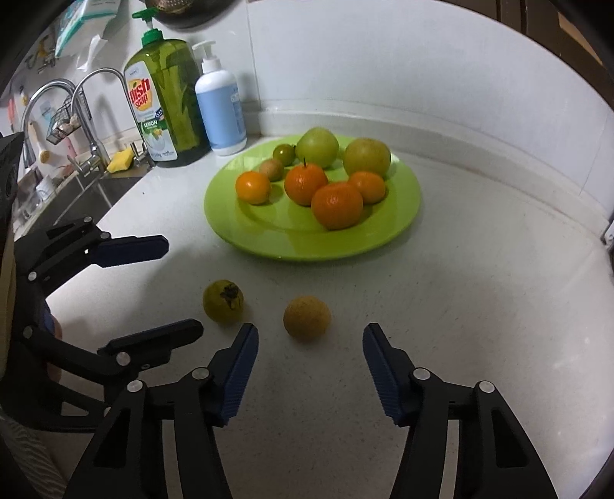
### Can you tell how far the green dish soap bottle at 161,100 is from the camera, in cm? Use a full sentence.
The green dish soap bottle at 161,100 lies at roughly 22.2cm from the camera.

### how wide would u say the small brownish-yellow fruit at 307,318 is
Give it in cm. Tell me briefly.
The small brownish-yellow fruit at 307,318 is approximately 2.8cm in width.

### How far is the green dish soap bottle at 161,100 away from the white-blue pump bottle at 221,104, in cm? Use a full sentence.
The actual distance between the green dish soap bottle at 161,100 and the white-blue pump bottle at 221,104 is close to 9.3cm.

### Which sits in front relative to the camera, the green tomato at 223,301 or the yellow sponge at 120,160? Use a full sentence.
Between the green tomato at 223,301 and the yellow sponge at 120,160, the lens is nearest to the green tomato.

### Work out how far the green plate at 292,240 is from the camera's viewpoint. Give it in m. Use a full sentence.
The estimated depth of the green plate at 292,240 from the camera is 0.184m.

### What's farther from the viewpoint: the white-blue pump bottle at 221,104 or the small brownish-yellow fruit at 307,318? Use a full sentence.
Seen from the camera, of the white-blue pump bottle at 221,104 and the small brownish-yellow fruit at 307,318 the further one is the white-blue pump bottle.

